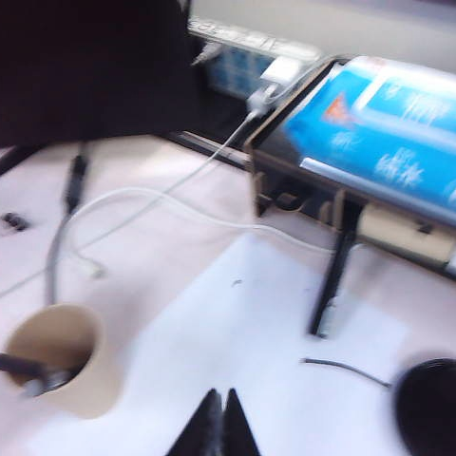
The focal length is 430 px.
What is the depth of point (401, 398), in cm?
36.9
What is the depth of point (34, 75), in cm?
49.4
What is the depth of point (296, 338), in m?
0.426
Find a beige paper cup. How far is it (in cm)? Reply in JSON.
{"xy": [65, 334], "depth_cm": 37.3}
